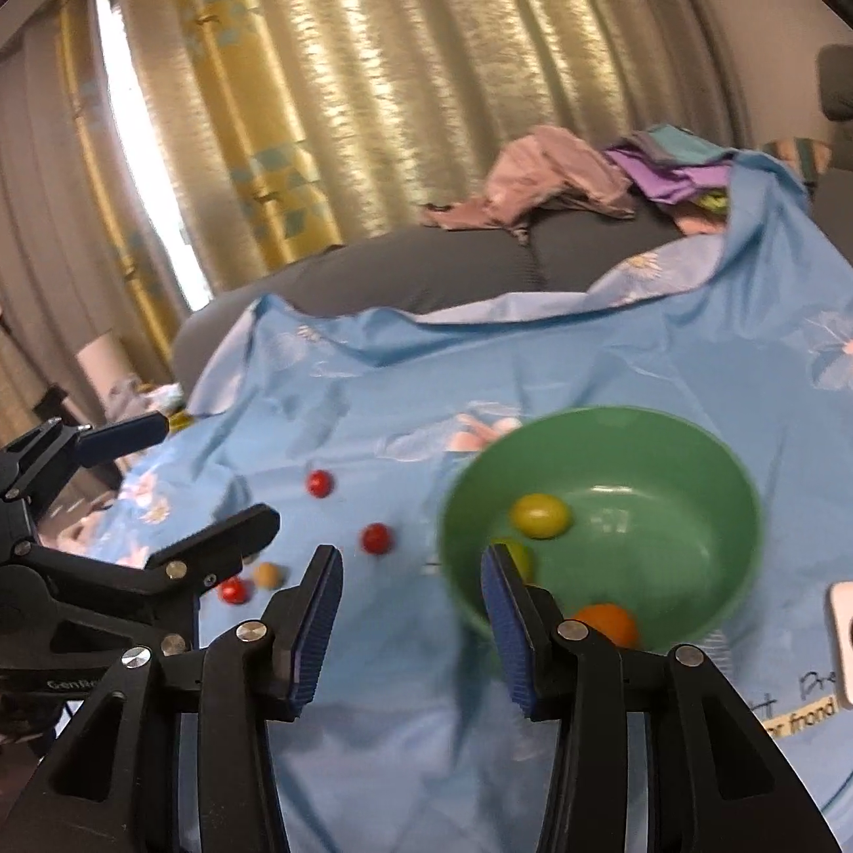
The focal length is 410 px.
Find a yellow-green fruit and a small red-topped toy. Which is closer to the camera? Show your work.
Yellow-green fruit: pixel (539, 516), depth: about 29.1 cm
Small red-topped toy: pixel (320, 481), depth: about 42.7 cm
Comparison: 29.1 < 42.7
Closer to the camera: yellow-green fruit
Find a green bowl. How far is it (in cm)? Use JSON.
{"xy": [663, 537], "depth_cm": 25.3}
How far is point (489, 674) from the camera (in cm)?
21.5
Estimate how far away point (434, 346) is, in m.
0.650
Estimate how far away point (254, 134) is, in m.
0.786
